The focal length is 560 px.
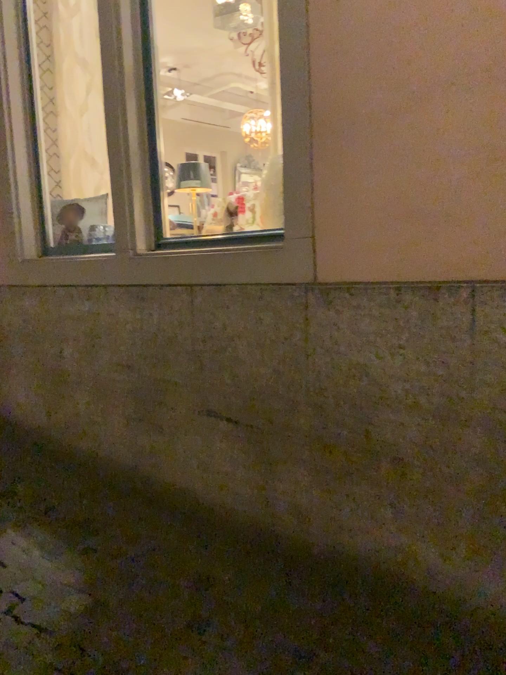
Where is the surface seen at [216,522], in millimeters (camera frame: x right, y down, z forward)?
(-163, 873, 2553)

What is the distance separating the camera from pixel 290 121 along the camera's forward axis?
6.90 feet

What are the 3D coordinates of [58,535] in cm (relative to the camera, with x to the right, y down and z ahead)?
(-86, 91, 249)

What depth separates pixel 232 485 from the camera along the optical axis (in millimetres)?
2496

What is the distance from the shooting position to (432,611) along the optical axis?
1946 mm

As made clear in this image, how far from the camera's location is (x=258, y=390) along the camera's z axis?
2.34 metres

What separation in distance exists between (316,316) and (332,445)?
49 cm

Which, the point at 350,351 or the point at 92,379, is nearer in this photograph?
the point at 350,351

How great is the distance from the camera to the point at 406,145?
1.85 m

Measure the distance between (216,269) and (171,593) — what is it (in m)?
1.30

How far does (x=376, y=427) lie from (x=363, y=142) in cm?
100

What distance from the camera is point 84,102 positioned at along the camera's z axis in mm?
3537

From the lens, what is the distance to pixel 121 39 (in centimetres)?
277

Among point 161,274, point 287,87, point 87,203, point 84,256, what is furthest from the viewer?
point 87,203

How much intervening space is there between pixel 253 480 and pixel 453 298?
116 cm

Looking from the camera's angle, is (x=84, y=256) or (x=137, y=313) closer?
(x=137, y=313)

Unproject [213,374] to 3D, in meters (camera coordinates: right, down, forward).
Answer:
(-0.17, 0.20, 2.49)

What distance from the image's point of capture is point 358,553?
6.91 ft

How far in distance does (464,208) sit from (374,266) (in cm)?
36

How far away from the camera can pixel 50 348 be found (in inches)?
130

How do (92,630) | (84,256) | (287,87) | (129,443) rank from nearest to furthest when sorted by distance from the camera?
1. (92,630)
2. (287,87)
3. (129,443)
4. (84,256)

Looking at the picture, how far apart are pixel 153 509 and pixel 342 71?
208cm

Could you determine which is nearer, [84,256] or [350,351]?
[350,351]
